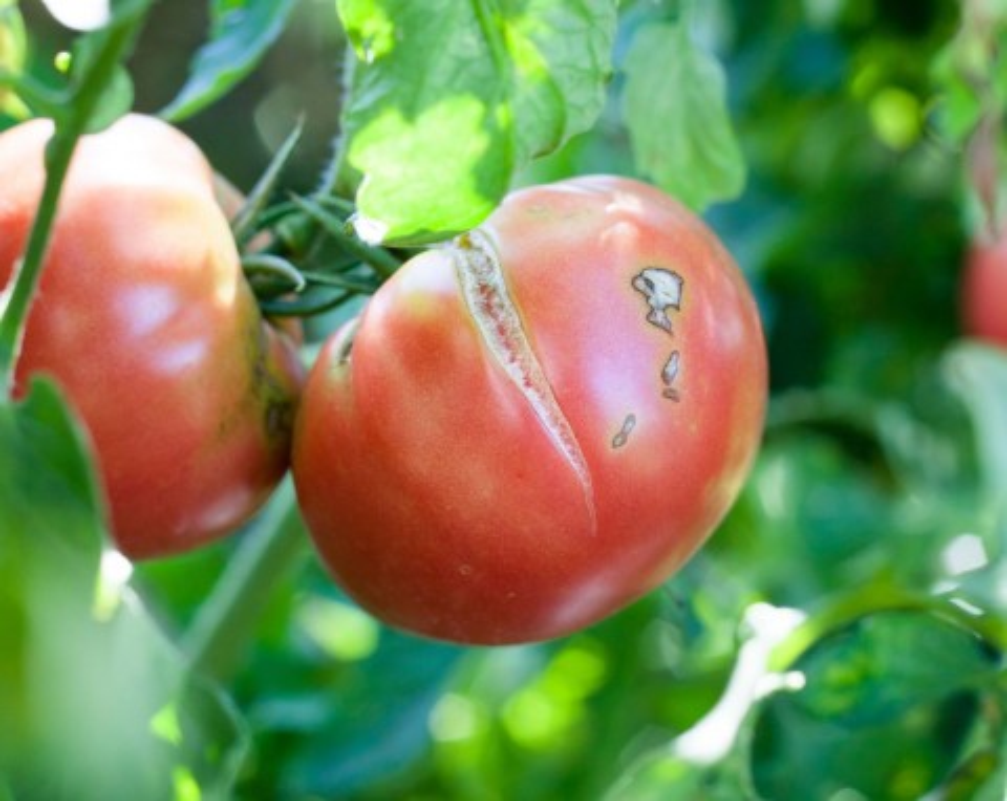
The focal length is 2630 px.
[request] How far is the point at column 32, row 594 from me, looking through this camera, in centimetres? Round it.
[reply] roughly 38 cm
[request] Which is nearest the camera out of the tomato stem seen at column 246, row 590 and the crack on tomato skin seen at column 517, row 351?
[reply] the crack on tomato skin
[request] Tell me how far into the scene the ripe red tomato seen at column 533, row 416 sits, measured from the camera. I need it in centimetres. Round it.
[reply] roughly 43 cm
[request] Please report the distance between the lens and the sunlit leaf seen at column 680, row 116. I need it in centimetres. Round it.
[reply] roughly 50 cm
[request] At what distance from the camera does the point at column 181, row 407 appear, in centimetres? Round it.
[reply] roughly 44 cm
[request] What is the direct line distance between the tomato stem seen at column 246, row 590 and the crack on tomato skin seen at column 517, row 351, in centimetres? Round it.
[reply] roughly 15 cm
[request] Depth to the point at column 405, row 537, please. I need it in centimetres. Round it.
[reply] roughly 44 cm
